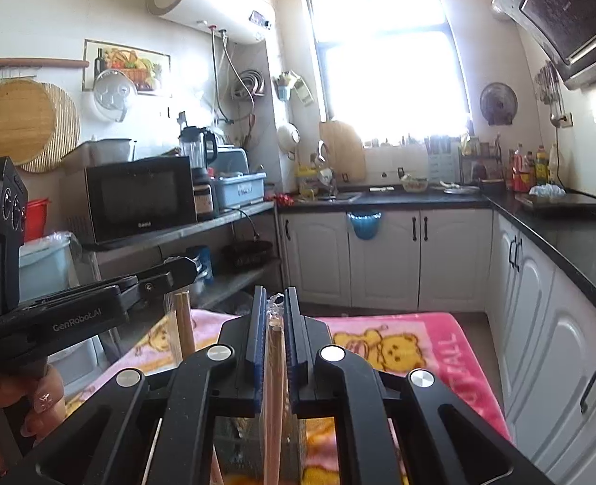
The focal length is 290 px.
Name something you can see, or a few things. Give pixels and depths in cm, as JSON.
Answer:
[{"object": "pink cartoon blanket", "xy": [420, 340], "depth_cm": 59.5}, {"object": "microwave", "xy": [139, 197], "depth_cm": 87.6}]

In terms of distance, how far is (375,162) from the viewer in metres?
2.01

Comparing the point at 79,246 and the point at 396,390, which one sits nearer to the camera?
the point at 396,390

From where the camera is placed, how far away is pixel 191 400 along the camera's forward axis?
61 millimetres

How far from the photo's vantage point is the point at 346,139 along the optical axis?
6.580 feet

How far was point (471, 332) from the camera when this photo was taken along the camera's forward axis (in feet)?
4.16

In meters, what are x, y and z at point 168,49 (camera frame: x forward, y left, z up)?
(1.329, 0.755, 1.147)

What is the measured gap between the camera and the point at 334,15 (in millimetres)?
1886

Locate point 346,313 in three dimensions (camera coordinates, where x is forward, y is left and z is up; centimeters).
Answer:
(174.7, -30.4, -43.7)

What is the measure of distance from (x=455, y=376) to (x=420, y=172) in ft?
5.51

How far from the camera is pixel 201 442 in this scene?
50 mm

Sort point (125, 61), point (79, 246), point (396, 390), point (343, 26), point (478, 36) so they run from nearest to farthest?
point (396, 390), point (79, 246), point (125, 61), point (478, 36), point (343, 26)

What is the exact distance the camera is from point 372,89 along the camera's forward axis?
6.380 ft

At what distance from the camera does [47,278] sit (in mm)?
626

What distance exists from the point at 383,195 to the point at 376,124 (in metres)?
0.67

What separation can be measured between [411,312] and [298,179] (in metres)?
1.27

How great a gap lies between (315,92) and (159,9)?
1.31 meters

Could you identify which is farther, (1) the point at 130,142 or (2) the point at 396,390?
(1) the point at 130,142
